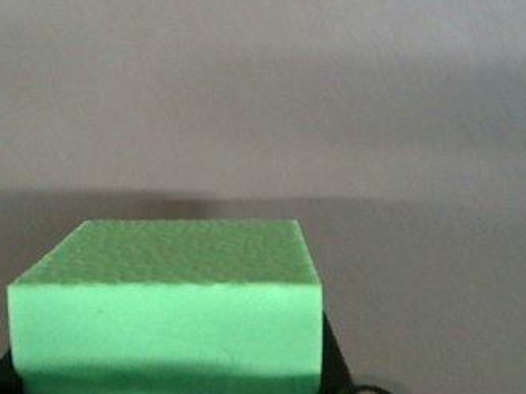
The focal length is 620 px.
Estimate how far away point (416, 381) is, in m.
0.24
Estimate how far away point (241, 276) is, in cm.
12.2
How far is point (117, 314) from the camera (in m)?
0.12
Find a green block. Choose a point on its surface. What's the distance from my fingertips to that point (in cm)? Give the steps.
Where the fingertips would meet: pixel (182, 356), depth ≈ 16.4 cm
Green block: pixel (164, 338), depth ≈ 11.6 cm
Forward = object depth − fingertip depth = 11.6 − 16.4 = -4.8 cm
Right of the fingertips ≈ 0.0 cm
Down from the fingertips ≈ -2.2 cm
Straight-line distance = √(forward² + right² + down²) = √((-4.8)² + 0.0² + (-2.2)²) = 5.3 cm
